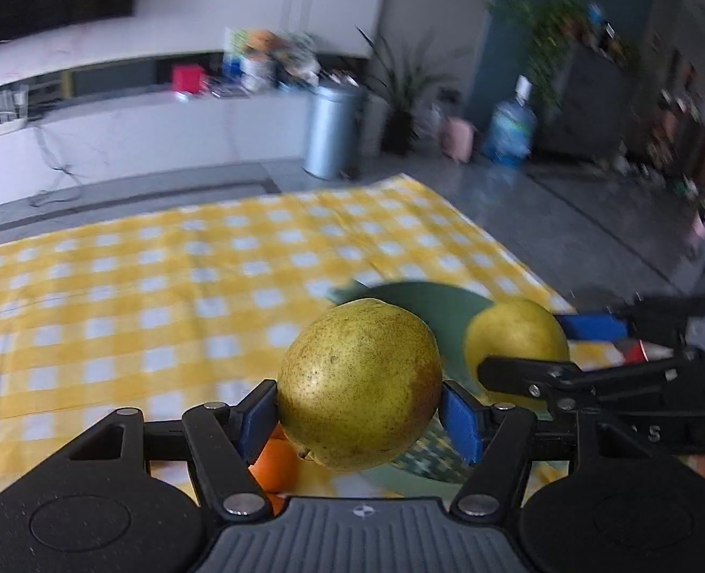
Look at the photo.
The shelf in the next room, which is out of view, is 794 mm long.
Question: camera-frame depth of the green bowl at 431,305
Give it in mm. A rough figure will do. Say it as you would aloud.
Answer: three hundred fifty-eight millimetres

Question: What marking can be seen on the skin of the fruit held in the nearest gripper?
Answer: Small brown speckles

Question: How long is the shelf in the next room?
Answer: The shelf in the next room is 794 mm long.

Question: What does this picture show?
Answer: A black gripper holds a yellow-green fruit above a table with a checked cloth, with a second gripper holding a similar fruit at the right and a room in the background.

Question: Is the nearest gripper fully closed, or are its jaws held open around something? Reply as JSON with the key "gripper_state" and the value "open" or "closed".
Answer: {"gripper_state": "open"}

